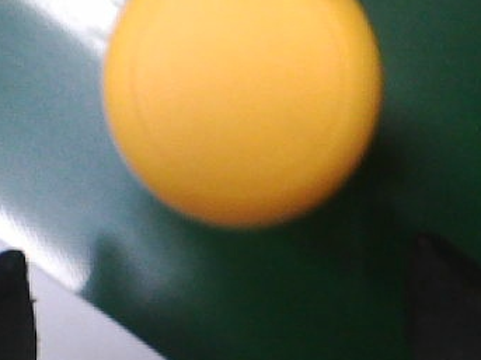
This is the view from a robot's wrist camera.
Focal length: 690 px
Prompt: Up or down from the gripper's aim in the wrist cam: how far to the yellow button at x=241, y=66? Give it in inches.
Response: 1.7 inches up

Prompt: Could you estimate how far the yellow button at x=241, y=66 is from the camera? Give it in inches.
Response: 3.5 inches

